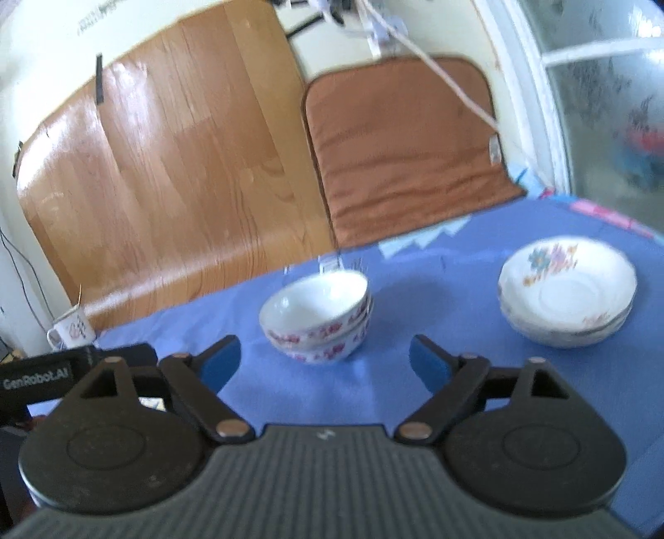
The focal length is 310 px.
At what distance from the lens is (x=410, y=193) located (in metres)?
0.550

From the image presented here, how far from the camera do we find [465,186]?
53.9cm

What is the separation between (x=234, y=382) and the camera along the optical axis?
272 millimetres

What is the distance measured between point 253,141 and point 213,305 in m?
0.304

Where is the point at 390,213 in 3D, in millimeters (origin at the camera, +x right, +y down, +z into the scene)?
(122, -95, 551)

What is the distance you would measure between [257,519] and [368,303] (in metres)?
0.212

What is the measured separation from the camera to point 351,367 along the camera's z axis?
9.43 inches

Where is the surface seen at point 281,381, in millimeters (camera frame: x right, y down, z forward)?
(-36, 100, 254)

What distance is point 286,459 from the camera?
0.155 ft

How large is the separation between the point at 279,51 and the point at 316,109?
13.9cm

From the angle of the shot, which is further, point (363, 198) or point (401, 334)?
point (363, 198)

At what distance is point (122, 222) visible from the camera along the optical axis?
1.892 feet

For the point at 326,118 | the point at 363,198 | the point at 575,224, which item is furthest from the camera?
the point at 363,198

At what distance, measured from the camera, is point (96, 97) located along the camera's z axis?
1.521ft

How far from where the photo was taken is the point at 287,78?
0.485m

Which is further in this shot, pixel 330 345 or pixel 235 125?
pixel 235 125

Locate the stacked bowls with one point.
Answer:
(316, 317)

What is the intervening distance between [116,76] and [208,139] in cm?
28.5
